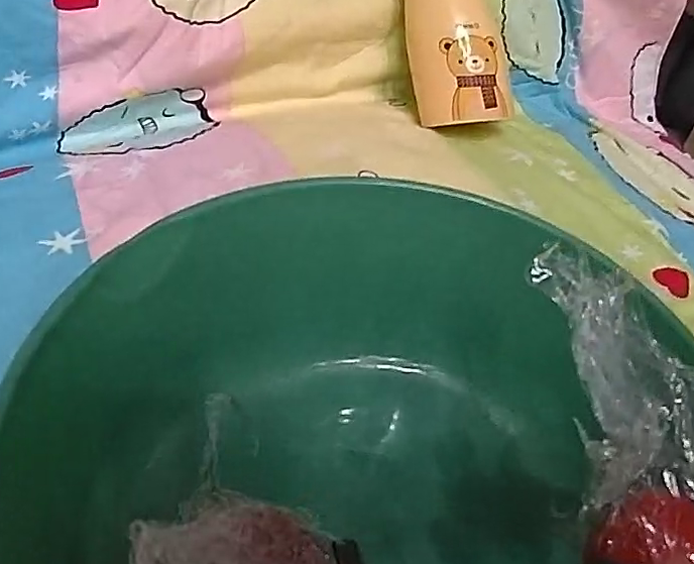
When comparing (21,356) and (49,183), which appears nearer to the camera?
(21,356)

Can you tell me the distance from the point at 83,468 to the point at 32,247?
0.527ft

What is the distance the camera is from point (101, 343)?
0.161m

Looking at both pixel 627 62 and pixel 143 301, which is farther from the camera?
pixel 627 62

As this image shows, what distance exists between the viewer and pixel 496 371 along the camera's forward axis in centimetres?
22.8

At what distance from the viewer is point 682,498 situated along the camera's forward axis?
0.330 feet

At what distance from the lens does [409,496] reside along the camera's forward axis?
204 mm

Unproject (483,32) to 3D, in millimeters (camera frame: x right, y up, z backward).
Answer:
(96, 173, -395)

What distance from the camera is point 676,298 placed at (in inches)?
13.31

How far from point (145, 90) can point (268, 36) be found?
3.49 inches

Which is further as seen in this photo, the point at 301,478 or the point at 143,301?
the point at 301,478

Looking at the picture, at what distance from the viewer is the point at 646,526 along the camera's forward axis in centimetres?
9.7

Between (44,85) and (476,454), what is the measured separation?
0.325m

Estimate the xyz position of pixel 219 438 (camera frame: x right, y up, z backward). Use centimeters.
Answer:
(-4.3, -5.2, -19.9)

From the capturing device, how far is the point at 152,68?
36.5 centimetres

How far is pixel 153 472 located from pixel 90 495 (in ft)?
0.093

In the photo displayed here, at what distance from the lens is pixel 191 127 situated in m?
0.395
